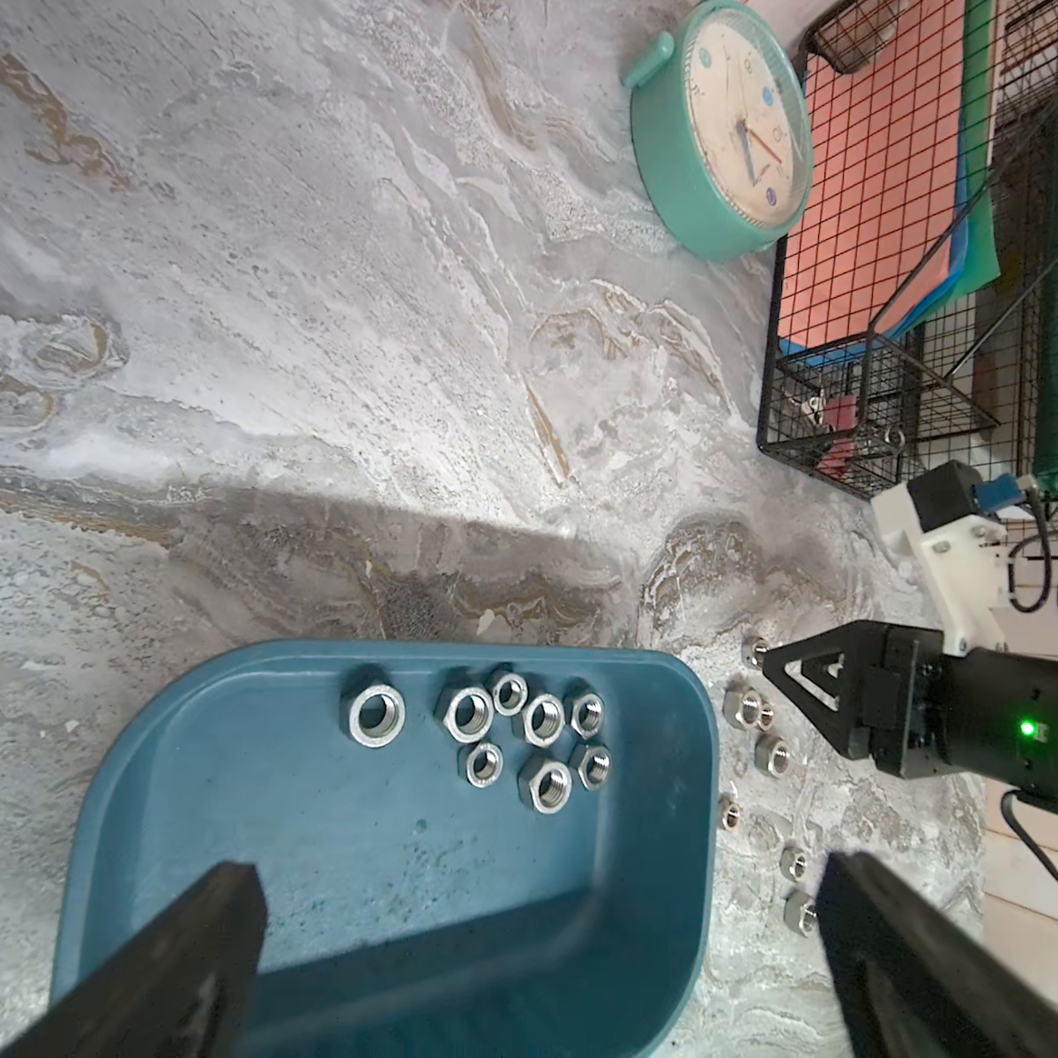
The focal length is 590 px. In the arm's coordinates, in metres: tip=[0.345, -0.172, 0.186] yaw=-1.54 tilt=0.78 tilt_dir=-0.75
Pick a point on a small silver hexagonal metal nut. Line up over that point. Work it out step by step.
Small silver hexagonal metal nut: at (542, 718)
Spot straight below the gripper: (296, 699)
Gap right in the image ≈ 0.116 m
Gap up in the image ≈ -0.022 m
Image right, in the arm's axes = (cos(yaw), sin(yaw)) = (cos(-1.54), sin(-1.54)) = (0.031, -1.000)
Image up, in the arm's axes = (-sin(yaw), cos(yaw)) = (1.000, 0.031)
Move = gap right * image right + gap up * image up = 0.116 * (0.031, -1.000) + (-0.022) * (1.000, 0.031) = (-0.018, -0.117) m
Target = tip + move = (0.345, -0.172) + (-0.018, -0.117) = (0.327, -0.289) m
Distance to move = sqrt((-0.018)^2 + (-0.117)^2) = 0.118 m
Lined up already (within 0.02 m)? 0.118 >= 0.02, so no
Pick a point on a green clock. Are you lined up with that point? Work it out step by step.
Green clock: at (718, 115)
Spot straight below the gripper: (296, 699)
Gap right in the image ≈ 0.211 m
Gap up in the image ≈ 0.289 m
Image right, in the arm's axes = (cos(yaw), sin(yaw)) = (cos(-1.54), sin(-1.54)) = (0.031, -1.000)
Image up, in the arm's axes = (-sin(yaw), cos(yaw)) = (1.000, 0.031)
Move = gap right * image right + gap up * image up = 0.211 * (0.031, -1.000) + 0.289 * (1.000, 0.031) = (0.296, -0.202) m
Target = tip + move = (0.345, -0.172) + (0.296, -0.202) = (0.641, -0.374) m
Distance to move = sqrt(0.296^2 + (-0.202)^2) = 0.358 m
Lined up (within 0.02 m)? 0.358 >= 0.02, so no
